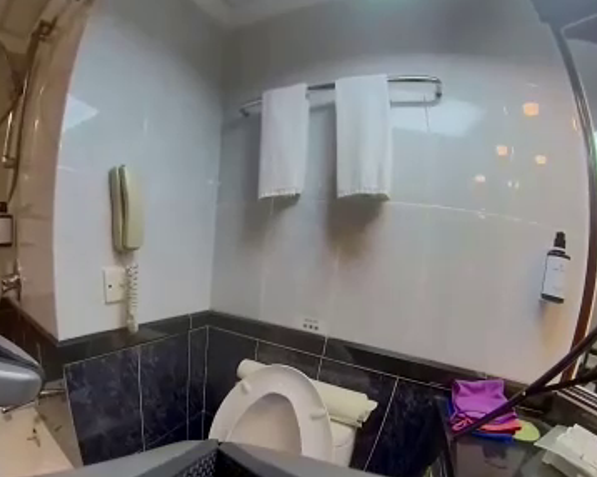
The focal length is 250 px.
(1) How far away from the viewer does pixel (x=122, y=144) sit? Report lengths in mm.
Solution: about 570 mm
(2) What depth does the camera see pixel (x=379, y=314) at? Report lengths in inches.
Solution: about 27.9 in
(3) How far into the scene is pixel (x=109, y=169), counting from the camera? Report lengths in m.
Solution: about 0.532 m
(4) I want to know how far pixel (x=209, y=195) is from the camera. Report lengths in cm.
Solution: about 90.5 cm
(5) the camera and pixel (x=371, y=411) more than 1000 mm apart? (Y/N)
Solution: N
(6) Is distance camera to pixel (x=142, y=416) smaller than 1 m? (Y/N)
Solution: Y
